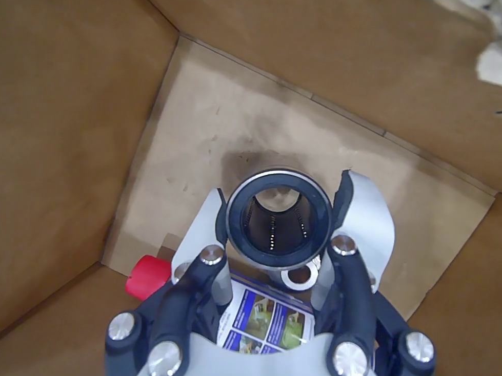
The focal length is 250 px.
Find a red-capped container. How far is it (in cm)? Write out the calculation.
Pixel: (146, 278)
Edges: (134, 296), (161, 259)
Span in pixels = √((161 − 134)² + (296 − 259)²) = 46 px
Physical span ≈ 3.2 cm
Distance = focal length × physical span ÷ span in pixels = 250 × 3.2 ÷ 46 = 17.4 cm
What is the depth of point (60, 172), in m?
0.13
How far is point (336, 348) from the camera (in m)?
0.06
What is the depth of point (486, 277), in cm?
17.4
